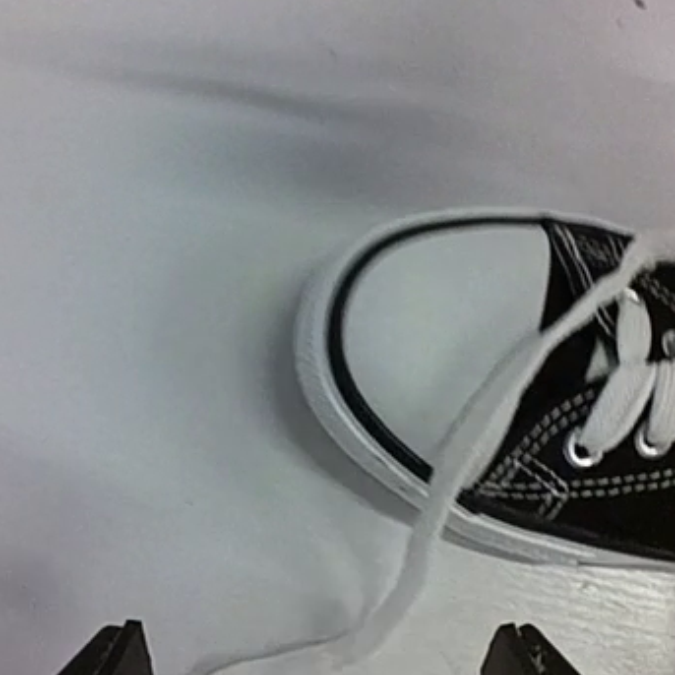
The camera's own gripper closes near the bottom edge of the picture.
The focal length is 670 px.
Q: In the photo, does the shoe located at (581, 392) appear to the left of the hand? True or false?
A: False
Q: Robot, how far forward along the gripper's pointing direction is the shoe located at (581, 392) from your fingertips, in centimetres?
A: Around 5.4 cm to go.
